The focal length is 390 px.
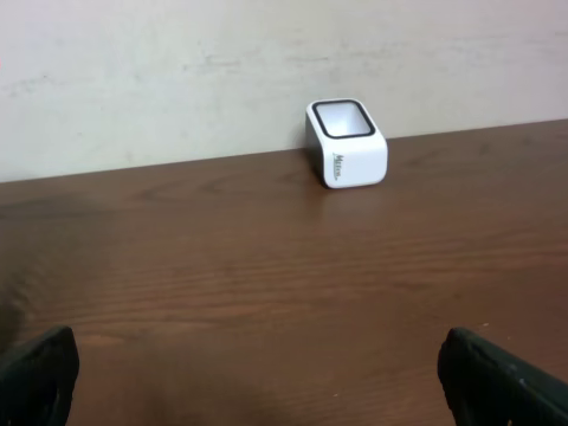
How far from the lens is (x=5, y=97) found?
1.608ft

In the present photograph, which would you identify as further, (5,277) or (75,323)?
(5,277)

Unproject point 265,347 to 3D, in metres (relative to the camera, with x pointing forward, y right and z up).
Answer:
(0.300, -0.015, -0.105)

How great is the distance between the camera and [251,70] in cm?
56.1

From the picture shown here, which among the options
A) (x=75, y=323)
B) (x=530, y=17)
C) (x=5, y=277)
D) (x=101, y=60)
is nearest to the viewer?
(x=75, y=323)

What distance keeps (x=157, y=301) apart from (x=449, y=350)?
29.1 cm

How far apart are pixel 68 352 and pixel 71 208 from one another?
442mm

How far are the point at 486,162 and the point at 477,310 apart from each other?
332 mm

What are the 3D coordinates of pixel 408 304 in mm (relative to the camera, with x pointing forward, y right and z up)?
(342, 107, -80)

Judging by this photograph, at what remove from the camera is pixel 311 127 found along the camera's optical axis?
529mm

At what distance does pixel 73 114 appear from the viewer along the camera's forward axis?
0.524 meters

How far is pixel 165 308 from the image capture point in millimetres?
331

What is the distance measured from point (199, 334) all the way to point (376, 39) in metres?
0.502

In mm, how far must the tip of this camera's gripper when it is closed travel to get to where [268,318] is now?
237

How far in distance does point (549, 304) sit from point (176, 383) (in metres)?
0.316

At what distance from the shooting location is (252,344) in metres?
0.302

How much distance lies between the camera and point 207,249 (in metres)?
0.407

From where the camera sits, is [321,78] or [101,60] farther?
[321,78]

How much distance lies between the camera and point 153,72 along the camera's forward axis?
1.727ft

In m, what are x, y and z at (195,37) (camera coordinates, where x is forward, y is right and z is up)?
(0.520, -0.122, 0.242)

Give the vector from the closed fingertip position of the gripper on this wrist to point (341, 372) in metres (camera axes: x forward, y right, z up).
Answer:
(0.188, 0.049, -0.082)

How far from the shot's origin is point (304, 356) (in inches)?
11.55

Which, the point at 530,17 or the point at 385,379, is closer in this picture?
the point at 385,379

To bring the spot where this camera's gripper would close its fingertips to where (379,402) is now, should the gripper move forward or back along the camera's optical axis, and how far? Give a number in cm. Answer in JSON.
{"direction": "forward", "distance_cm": 16.8}

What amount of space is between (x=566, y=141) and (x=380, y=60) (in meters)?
0.344

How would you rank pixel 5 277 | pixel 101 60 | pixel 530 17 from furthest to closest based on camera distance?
pixel 530 17, pixel 101 60, pixel 5 277

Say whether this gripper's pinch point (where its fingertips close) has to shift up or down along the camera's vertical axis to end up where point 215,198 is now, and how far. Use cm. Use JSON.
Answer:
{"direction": "up", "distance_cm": 5.3}
